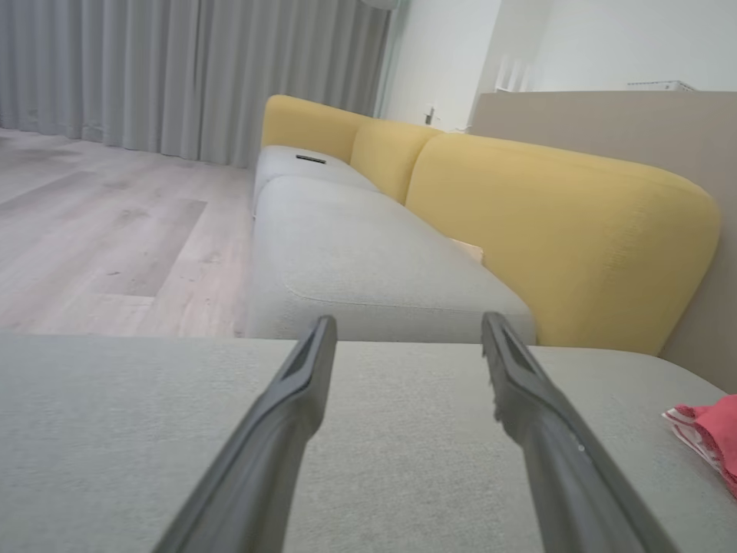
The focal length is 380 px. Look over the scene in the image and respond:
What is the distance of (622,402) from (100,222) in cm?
190.6

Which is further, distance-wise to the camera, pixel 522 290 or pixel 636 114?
pixel 636 114

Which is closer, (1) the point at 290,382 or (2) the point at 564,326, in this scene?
(1) the point at 290,382

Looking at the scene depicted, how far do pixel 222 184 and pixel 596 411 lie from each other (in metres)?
2.821

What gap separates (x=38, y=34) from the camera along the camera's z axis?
9.447 feet

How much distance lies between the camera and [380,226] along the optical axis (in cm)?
102.0

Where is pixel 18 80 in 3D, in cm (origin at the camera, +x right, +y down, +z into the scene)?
(-261.8, -147.2, 296.1)

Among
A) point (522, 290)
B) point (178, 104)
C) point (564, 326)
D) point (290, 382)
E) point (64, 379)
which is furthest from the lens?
point (178, 104)

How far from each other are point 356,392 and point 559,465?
30.0cm

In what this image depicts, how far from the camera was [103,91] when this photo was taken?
121.85 inches

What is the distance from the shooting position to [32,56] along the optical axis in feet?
9.601

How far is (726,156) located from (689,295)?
31.9 centimetres

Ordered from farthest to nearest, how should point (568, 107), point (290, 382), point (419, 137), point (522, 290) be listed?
point (419, 137)
point (568, 107)
point (522, 290)
point (290, 382)

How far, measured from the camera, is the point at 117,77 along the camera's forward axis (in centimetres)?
308.8

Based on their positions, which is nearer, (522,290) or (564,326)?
(564,326)

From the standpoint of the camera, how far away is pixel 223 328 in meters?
1.082

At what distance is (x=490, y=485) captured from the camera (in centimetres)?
26.2

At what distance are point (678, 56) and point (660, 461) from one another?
1.404 meters

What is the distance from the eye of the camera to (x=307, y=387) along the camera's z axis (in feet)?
0.271

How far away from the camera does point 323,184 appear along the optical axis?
55.83 inches

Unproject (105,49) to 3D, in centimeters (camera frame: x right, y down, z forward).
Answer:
(-198.4, -171.8, 299.6)

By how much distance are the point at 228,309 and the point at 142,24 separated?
2.993m

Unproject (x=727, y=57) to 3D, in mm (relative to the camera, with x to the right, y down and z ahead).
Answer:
(1036, -640, 965)
